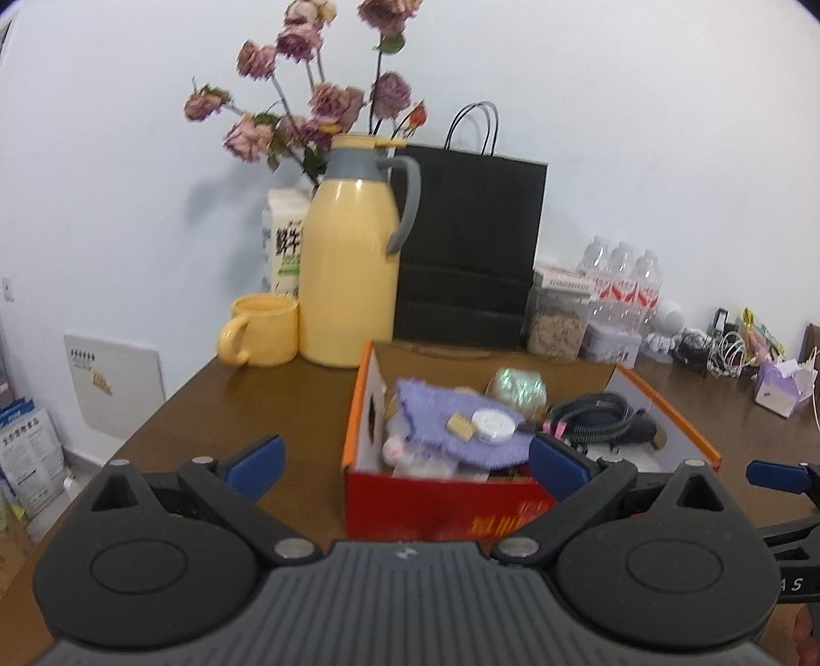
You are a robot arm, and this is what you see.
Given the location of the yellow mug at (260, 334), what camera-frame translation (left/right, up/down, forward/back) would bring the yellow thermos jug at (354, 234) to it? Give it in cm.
12.8 cm left, 12.5 cm down, 1.5 cm forward.

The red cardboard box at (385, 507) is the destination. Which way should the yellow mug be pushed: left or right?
Right.

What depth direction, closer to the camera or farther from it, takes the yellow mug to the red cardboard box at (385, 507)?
Closer.

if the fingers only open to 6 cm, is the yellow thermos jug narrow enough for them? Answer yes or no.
No.

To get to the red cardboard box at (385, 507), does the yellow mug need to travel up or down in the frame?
Down.

